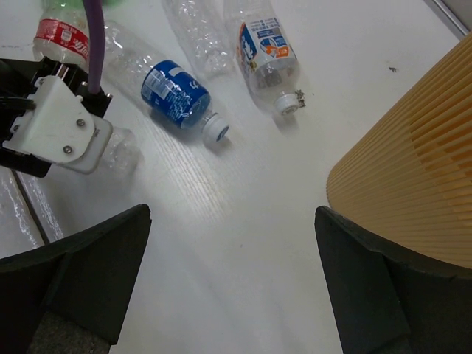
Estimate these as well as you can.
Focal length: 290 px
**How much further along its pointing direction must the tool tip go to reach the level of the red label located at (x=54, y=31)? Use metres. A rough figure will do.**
about 0.29 m

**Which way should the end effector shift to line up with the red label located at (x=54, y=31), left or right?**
left

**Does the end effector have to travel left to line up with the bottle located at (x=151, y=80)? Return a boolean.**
true

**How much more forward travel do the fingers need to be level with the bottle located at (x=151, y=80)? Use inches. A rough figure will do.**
about 9 in

